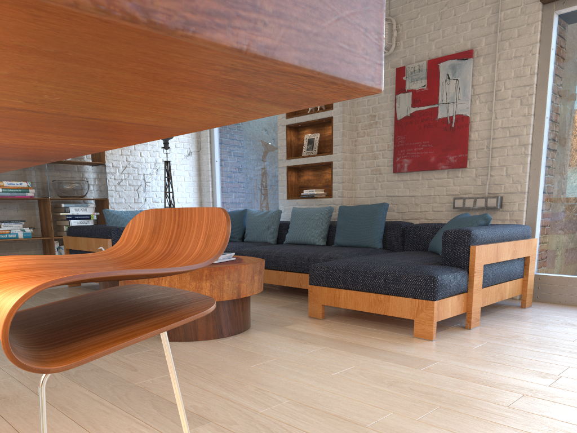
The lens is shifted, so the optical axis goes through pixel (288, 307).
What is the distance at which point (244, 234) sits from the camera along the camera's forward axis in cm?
581

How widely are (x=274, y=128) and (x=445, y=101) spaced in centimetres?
233

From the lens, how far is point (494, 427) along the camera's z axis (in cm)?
174

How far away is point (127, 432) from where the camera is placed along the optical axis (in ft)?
5.69

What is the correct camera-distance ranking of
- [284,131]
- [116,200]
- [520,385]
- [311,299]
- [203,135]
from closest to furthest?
1. [520,385]
2. [311,299]
3. [284,131]
4. [116,200]
5. [203,135]

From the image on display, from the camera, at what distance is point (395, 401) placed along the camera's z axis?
1.99 meters

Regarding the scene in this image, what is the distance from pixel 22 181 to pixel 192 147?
7.68ft

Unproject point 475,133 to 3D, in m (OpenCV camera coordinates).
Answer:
(1.60, -1.49, 4.20)

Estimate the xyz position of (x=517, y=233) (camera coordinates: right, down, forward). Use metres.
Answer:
(1.66, -0.54, 3.55)

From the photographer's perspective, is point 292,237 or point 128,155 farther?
point 128,155

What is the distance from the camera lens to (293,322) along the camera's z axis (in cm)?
343

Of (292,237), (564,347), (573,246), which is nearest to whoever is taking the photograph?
(564,347)

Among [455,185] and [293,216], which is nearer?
[455,185]

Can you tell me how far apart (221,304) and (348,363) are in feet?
2.98

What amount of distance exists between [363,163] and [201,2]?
16.5 ft

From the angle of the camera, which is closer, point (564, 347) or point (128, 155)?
point (564, 347)

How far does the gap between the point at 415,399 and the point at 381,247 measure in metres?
2.52

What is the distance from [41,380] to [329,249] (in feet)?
12.2

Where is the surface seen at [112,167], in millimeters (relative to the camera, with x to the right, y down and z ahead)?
(-2203, -1762, 6145)

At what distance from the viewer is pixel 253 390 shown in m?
2.13

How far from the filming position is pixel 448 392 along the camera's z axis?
2079mm

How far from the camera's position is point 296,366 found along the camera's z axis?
2441 millimetres

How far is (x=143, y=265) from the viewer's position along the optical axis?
3.06 feet
